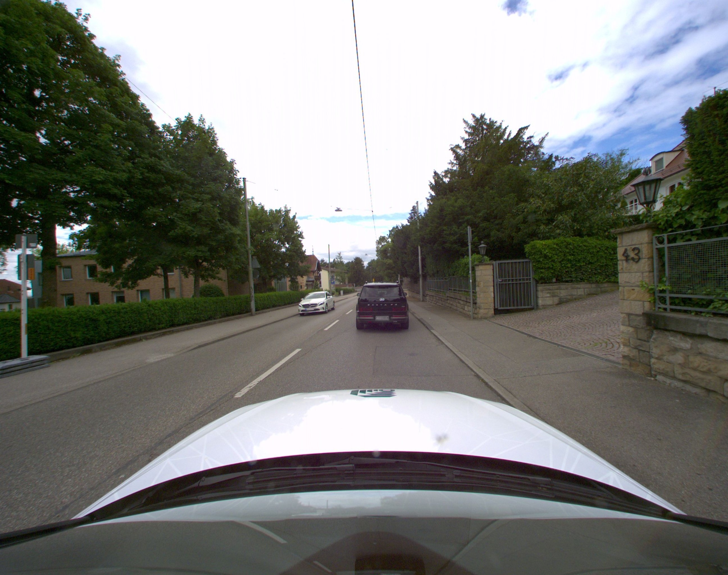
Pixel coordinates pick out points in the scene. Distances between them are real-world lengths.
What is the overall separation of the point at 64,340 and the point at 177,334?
3392 millimetres

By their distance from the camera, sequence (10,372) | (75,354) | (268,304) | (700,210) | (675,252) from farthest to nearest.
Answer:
1. (268,304)
2. (75,354)
3. (10,372)
4. (675,252)
5. (700,210)

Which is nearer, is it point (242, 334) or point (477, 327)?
point (477, 327)

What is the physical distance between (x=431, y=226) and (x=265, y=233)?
18.8 m

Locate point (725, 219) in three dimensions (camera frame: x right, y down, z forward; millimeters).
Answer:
(3751, -693, 2863)

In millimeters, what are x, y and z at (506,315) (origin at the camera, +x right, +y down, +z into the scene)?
(5116, 1091, 10131)

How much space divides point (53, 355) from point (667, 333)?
1270 centimetres

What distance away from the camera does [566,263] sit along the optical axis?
392 inches

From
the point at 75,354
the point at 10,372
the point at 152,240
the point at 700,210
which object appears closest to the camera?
the point at 700,210

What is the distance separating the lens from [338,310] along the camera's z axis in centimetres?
1888

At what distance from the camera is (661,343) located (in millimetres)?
3567

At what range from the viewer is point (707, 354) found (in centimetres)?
302

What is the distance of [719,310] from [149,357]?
1062 cm

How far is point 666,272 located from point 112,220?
896 inches

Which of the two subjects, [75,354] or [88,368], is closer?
[88,368]

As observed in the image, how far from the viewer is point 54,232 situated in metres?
11.3

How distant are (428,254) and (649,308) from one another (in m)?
15.3

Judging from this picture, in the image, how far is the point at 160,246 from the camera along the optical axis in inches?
549

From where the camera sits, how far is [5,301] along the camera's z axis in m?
57.8

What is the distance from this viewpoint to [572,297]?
32.8 ft

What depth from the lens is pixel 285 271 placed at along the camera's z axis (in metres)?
28.5

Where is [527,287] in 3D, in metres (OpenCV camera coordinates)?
(5.99, 0.04, 10.27)

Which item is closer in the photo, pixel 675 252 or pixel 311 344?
pixel 675 252
